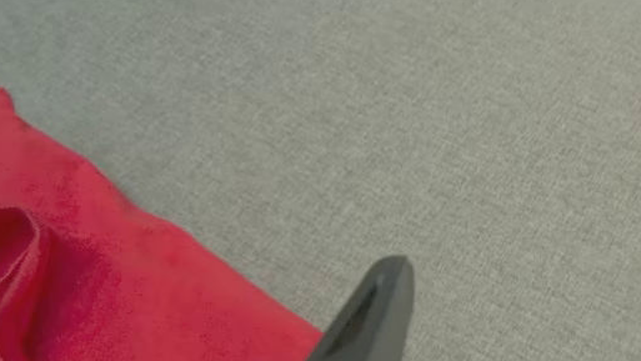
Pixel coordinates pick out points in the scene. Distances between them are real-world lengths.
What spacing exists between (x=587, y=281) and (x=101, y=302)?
0.181m

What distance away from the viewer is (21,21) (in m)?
0.383

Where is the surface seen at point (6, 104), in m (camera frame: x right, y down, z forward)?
(-0.118, -0.029, 0.285)

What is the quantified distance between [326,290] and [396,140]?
0.251ft

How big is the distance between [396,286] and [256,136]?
20.8cm

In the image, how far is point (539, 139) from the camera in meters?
0.267

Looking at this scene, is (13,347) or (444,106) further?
(444,106)

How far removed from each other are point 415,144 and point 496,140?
37mm

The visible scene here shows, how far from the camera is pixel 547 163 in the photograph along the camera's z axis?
0.258 metres

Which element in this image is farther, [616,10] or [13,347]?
[616,10]

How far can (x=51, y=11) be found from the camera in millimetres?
384

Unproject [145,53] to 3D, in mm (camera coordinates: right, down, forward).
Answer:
(-83, -63, 350)

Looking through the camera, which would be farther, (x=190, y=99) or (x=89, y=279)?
(x=190, y=99)

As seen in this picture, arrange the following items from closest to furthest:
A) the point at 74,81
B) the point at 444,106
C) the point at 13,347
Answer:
1. the point at 13,347
2. the point at 444,106
3. the point at 74,81

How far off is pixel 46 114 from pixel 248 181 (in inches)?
4.41

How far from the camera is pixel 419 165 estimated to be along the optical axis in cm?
27.0

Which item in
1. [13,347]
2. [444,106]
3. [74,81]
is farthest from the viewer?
[74,81]

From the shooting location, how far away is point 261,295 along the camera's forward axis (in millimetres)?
248

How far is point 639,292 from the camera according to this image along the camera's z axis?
0.707ft

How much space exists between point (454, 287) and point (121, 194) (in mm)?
152

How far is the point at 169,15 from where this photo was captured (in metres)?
0.364

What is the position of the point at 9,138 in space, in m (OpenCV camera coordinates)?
(-0.115, -0.015, 0.279)

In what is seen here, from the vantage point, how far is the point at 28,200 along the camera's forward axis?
0.268m
